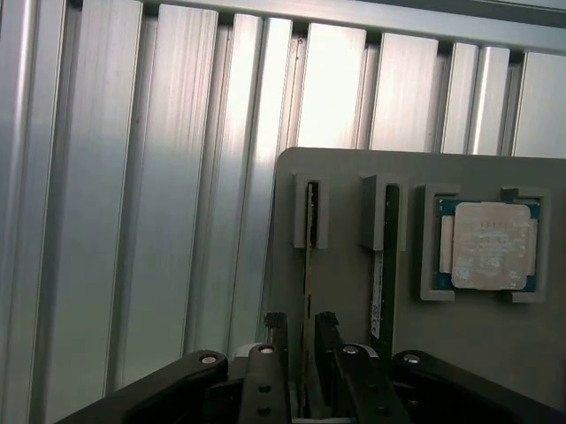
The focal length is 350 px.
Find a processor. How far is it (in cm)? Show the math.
Pixel: (488, 245)
Opposite edges: (440, 244), (535, 247)
Apparent span = sqrt((535 - 440)**2 + (247 - 244)**2) = 95 px
Real span ~ 4.9 cm
Depth = focal length * real span / apparent span = 350 * 4.9 / 95 = 18.1 cm
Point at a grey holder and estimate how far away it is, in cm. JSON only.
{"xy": [346, 177], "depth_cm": 18.0}
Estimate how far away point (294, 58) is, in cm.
18.9
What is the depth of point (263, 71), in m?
0.186
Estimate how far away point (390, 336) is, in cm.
15.8
